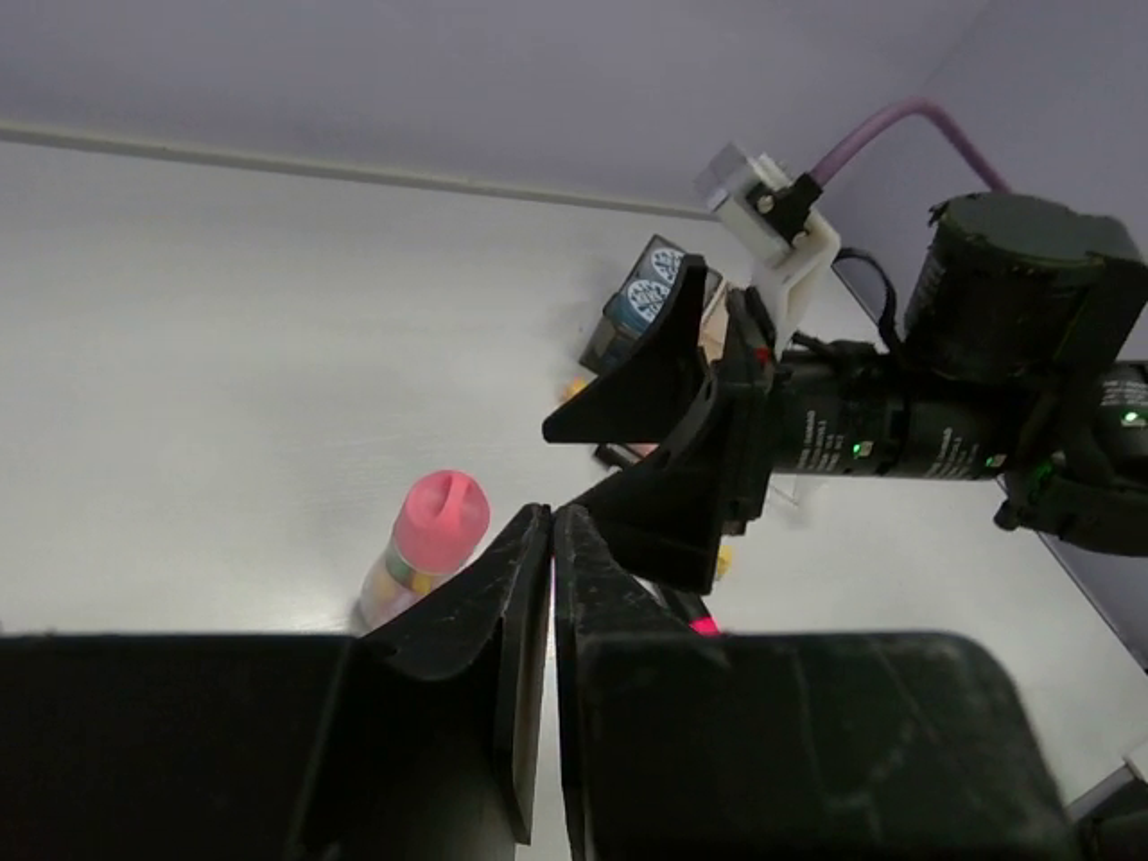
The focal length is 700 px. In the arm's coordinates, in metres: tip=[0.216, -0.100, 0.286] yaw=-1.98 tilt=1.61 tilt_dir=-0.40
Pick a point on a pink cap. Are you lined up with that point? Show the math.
Pink cap: pixel (443, 519)
Going straight down, the gripper lands at: (354, 819)
Error right in the image ≈ 0.003 m
Error up in the image ≈ 0.098 m
Image right, in the arm's axes = (cos(yaw), sin(yaw)) = (cos(-1.98), sin(-1.98)) = (-0.398, -0.917)
Image up, in the arm's axes = (-sin(yaw), cos(yaw)) = (0.917, -0.398)
Move = error right × image right + error up × image up = 0.003 × (-0.398, -0.917) + 0.098 × (0.917, -0.398) = (0.089, -0.042) m
New position = tip + move = (0.216, -0.100) + (0.089, -0.042) = (0.305, -0.142) m
Length of the move = √(0.089² + (-0.042)²) = 0.098 m
Lined up (within 0.02 m)? 0.098 ≥ 0.02, so no
